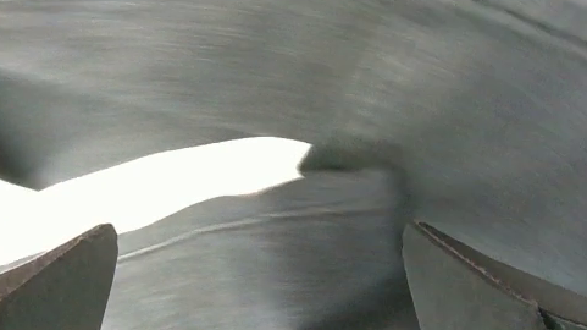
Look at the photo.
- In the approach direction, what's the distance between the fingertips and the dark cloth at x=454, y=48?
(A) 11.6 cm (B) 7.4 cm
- (B) 7.4 cm
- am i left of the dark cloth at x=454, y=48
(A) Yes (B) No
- (A) Yes
